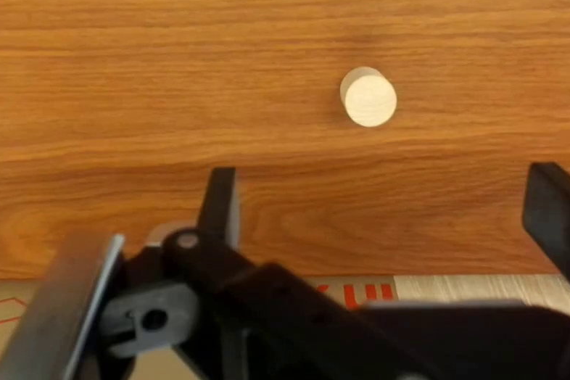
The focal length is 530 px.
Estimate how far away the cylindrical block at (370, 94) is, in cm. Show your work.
True size ≈ 3.0 cm
Opposite edges: (344, 108), (392, 84)
Size in pixels = sqrt((392 - 344)^2 + (108 - 84)^2) = 54 px
Distance from the camera = focal length * true size / size in pixels = 530 * 3.0 / 54 = 29.4 cm
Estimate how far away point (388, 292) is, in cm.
36.5
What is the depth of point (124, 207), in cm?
36.2
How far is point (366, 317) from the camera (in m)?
0.095
